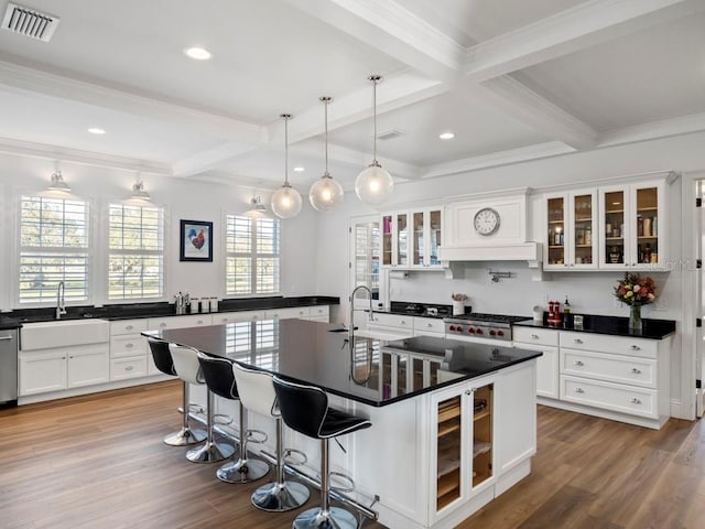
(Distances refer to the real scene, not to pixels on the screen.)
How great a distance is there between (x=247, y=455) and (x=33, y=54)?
3194mm

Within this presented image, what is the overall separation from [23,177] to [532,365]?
18.7 feet

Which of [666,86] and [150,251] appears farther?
[150,251]

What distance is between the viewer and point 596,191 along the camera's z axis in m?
4.75

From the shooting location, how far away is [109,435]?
4.02 m

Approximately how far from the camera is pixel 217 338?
12.7 ft

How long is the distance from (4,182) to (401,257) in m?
4.85

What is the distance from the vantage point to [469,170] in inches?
234

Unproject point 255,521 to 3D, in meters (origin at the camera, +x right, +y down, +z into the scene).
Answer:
(-0.57, 1.49, 2.67)

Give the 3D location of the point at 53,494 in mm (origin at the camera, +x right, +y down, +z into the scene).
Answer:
(-1938, 1489, 2986)

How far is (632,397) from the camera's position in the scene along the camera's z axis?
427 cm

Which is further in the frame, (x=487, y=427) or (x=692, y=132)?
(x=692, y=132)

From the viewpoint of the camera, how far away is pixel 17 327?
4.77m

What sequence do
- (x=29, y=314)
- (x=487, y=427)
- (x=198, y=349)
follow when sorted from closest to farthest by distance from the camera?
(x=487, y=427), (x=198, y=349), (x=29, y=314)

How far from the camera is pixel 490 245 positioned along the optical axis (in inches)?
215

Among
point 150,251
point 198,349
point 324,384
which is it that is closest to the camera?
point 324,384

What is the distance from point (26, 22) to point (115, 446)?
3.09 meters

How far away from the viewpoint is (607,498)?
294 centimetres

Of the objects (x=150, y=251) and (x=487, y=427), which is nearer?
(x=487, y=427)

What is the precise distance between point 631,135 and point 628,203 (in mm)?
704

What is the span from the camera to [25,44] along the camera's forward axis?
9.58 feet

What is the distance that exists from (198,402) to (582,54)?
13.8 feet

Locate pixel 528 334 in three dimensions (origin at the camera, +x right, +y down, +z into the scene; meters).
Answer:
(1.89, 0.75, 4.96)
